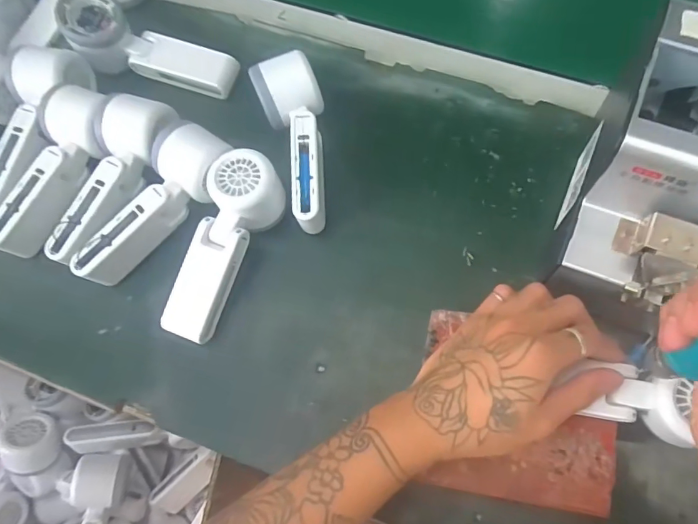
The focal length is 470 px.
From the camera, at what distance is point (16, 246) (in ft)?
1.462

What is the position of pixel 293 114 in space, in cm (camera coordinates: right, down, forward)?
(-4.7, -13.1, 44.1)

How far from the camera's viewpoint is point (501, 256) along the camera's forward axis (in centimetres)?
41.0

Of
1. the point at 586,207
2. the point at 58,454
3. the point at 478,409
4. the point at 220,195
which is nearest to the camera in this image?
the point at 478,409

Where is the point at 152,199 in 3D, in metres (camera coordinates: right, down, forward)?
(-0.167, -0.052, 0.428)

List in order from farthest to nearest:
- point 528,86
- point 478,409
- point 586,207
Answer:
point 528,86
point 586,207
point 478,409

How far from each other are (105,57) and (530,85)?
0.413 metres

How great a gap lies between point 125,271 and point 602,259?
397 mm

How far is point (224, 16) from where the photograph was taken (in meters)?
0.524

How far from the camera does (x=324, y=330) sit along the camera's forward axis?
408mm

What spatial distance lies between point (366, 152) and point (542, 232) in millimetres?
183

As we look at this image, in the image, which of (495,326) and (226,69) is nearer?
(495,326)

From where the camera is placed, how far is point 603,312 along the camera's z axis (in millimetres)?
335

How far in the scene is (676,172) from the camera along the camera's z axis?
0.276 m

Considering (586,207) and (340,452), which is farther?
(586,207)

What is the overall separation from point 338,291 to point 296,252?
0.053 metres

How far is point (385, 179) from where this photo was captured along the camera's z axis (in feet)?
1.484

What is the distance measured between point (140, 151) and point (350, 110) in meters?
0.196

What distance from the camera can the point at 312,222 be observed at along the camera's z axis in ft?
1.363

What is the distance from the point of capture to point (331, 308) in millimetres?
415

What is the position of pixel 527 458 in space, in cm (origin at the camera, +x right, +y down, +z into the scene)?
(12.9, 14.1, 31.5)

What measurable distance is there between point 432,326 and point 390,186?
15.6cm

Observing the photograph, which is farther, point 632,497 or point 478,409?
point 632,497
